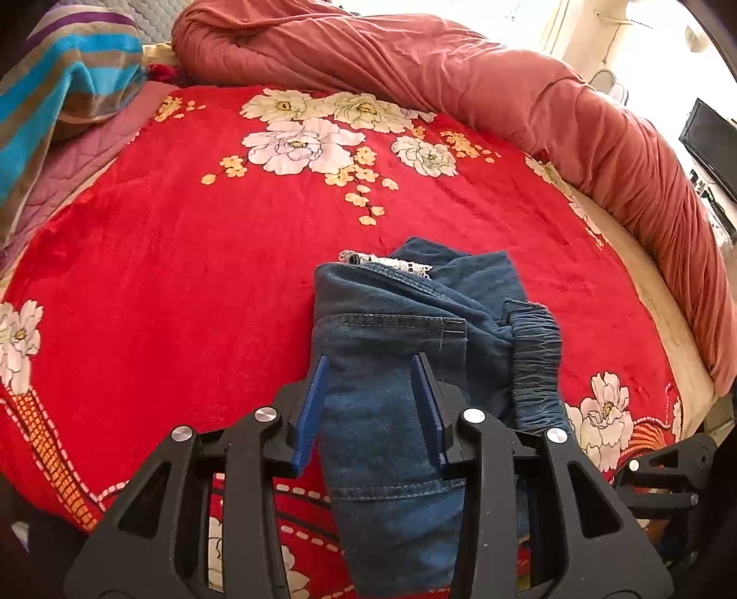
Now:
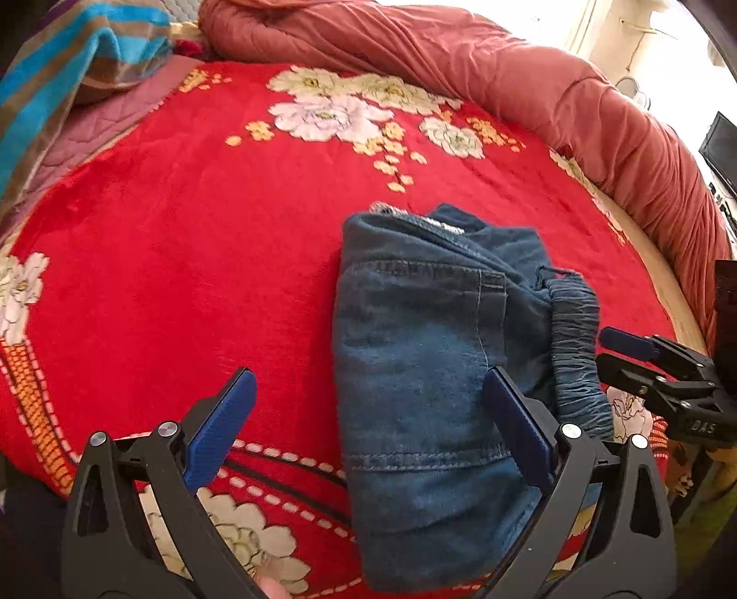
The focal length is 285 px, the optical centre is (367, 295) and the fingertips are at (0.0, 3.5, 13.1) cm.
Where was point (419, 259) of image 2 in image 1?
[384, 311]
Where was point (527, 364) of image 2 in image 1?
[489, 400]
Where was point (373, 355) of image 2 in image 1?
[346, 402]
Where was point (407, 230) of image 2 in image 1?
[373, 280]
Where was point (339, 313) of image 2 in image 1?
[314, 364]
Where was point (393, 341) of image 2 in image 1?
[363, 389]
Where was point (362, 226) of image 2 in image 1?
[331, 279]
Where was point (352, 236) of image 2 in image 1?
[322, 288]
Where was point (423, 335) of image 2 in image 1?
[390, 382]
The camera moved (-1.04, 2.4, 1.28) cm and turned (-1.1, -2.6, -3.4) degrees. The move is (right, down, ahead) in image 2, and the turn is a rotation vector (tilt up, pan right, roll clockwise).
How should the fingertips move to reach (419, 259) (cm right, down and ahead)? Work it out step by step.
In image 1: (384, 311)
Lens distortion: small
Without the rotation = (384, 311) rotated by (1.1, 2.6, 3.4) degrees = (396, 307)
Disparity in y = 307 − 259 = 48 px
Pixels from centre = 307 − 295 = 12 px
Depth = (focal length × move down − pixels from centre × move ahead) ÷ disparity = (285 × 2.4 − 12 × 1.28) ÷ 48 = (684 − 15.36) ÷ 48 = 668.64 ÷ 48 = 13.9 cm
Right of the camera = (x − centre x) × depth ÷ focal length = (419 − 367) × 13.9 ÷ 285 = 2.5 cm
Down from the camera = (y − centre y) × depth ÷ focal length = (259 − 295) × 13.9 ÷ 285 = -1.8 cm
From the fingertips = (right, down, depth) − fingertips = (2.5, -1.8, 13.9) − (0.0, 3.5, 13.1) = (2.5, -5.3, 0.8) cm
Would the fingertips close on that exact spot? no
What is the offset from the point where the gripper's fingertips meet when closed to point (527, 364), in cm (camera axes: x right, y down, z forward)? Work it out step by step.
In image 1: (489, 400)
Lens distortion: too large to triangulate
Estimated depth ≈ 12.3 cm
Right of the camera ≈ 8.0 cm
Down from the camera ≈ 3.5 cm
From the fingertips = (right, down, depth) − fingertips = (8.0, 3.5, 12.3) − (0.0, 3.5, 13.1) = (8.0, 0.0, -0.8) cm
Would the fingertips close on that exact spot? no
